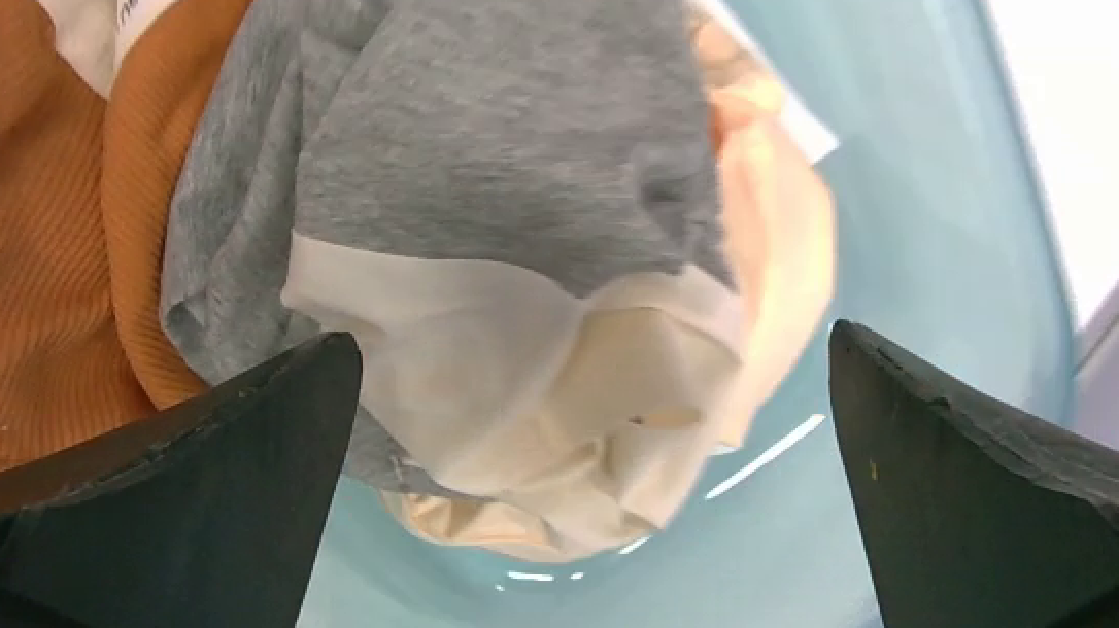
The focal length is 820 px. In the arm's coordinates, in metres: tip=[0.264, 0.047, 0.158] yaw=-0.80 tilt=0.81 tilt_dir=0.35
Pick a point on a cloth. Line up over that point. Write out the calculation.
Cloth: at (448, 161)
Spot straight below the gripper: (560, 322)
Gap right in the image ~ -0.021 m
Gap up in the image ~ 0.033 m
Image right, in the arm's axes = (cos(yaw), sin(yaw)) = (cos(-0.80), sin(-0.80)) = (0.697, -0.717)
Image up, in the arm's axes = (-sin(yaw), cos(yaw)) = (0.717, 0.697)
Move = gap right * image right + gap up * image up = -0.021 * (0.697, -0.717) + 0.033 * (0.717, 0.697) = (0.009, 0.038) m
Target = tip + move = (0.264, 0.047) + (0.009, 0.038) = (0.273, 0.085) m
Length of the move = sqrt(0.009**2 + 0.038**2) = 0.039 m
Already lined up (within 0.02 m)? 0.039 >= 0.02, so no
